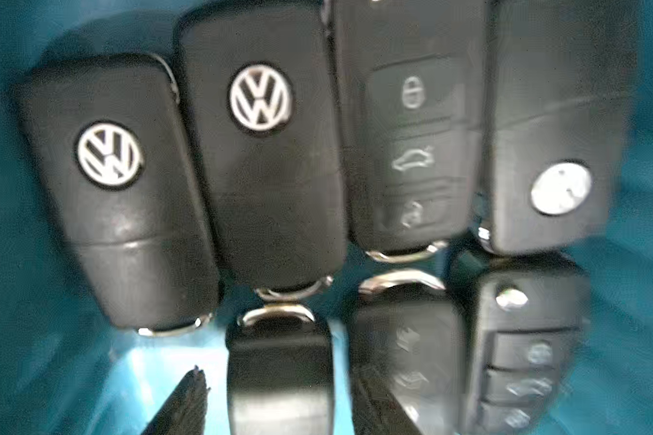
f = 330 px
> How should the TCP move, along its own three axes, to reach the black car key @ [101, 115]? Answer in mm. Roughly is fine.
35 millimetres left; 74 millimetres up; 3 millimetres forward.
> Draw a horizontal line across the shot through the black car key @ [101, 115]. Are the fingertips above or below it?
Below.
